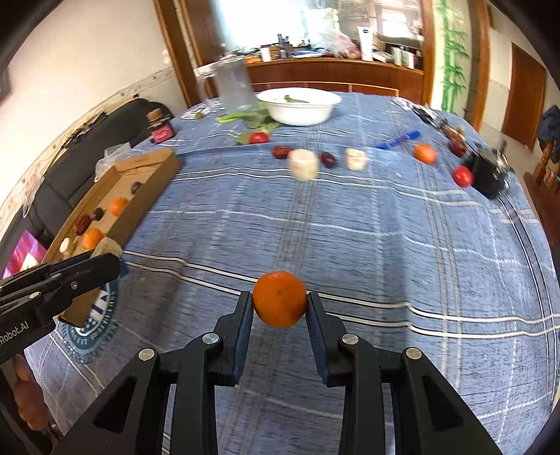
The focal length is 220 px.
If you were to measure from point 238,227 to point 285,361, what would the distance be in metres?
0.137

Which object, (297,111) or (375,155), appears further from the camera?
(297,111)

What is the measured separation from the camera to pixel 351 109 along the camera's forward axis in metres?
0.379

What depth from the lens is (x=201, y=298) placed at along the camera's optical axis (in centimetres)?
17.5

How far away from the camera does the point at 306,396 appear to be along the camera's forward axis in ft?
0.378

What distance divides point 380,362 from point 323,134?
339 mm

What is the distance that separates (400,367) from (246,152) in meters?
0.323

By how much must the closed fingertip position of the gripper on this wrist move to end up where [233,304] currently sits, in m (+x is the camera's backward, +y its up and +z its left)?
(-0.038, -0.015, 0.036)

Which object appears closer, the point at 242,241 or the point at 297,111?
the point at 242,241

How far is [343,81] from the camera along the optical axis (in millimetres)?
678

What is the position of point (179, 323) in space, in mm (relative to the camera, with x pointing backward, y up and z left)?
(-162, -71, 84)

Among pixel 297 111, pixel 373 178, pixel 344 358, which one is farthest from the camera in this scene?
pixel 297 111

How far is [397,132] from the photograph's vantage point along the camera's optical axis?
1.004 ft

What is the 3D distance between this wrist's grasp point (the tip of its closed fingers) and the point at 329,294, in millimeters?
51

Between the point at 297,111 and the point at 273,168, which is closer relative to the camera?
the point at 273,168

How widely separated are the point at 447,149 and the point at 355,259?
0.304 m

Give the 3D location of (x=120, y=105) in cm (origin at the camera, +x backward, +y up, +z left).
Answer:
(-92.9, 90.6, 103.6)

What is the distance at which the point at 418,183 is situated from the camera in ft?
0.720

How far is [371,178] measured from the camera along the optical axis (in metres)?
0.236

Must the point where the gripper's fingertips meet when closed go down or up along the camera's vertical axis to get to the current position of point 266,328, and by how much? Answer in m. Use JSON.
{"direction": "down", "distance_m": 0.028}

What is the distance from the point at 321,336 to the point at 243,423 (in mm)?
99

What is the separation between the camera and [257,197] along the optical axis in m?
0.241

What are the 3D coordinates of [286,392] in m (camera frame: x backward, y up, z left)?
(-0.119, -0.101, -0.007)

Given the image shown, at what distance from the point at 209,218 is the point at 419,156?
297mm

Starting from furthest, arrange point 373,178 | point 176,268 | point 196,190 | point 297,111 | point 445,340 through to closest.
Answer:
point 297,111 > point 196,190 > point 373,178 > point 176,268 > point 445,340

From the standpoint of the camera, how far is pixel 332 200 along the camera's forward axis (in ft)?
0.731

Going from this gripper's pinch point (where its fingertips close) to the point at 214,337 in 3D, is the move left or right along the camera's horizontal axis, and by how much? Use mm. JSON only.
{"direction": "left", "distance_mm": 26}
